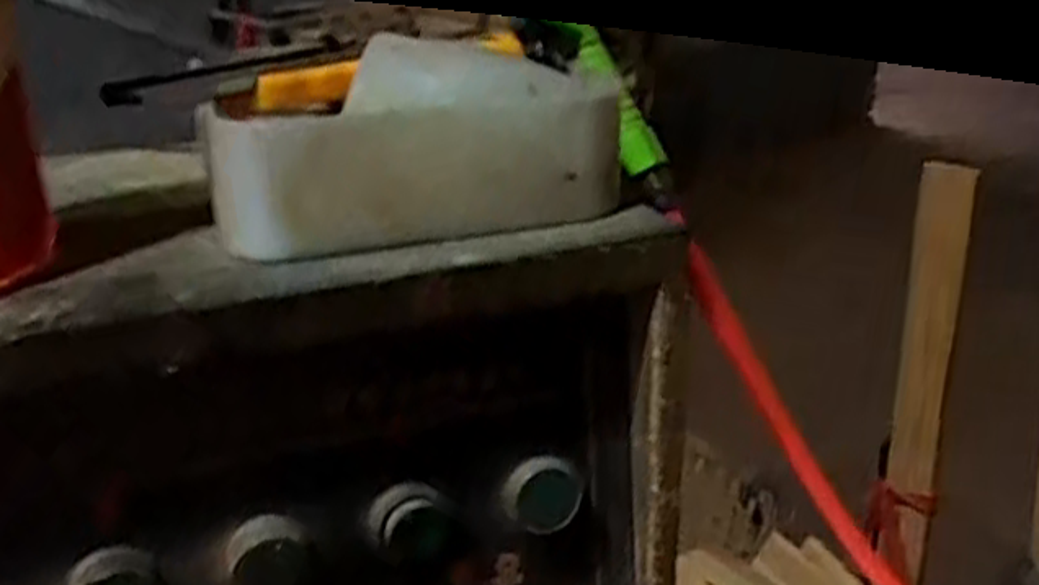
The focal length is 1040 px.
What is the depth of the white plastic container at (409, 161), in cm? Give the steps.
Endpoints: (207, 164), (618, 108)
Real size ≈ 15.6 cm
Size in the image = √((618 - 207)² + (164 - 108)²) = 415 px
Distance = focal length × real size / size in the image = 1040 × 15.6 / 415 = 39.1 cm
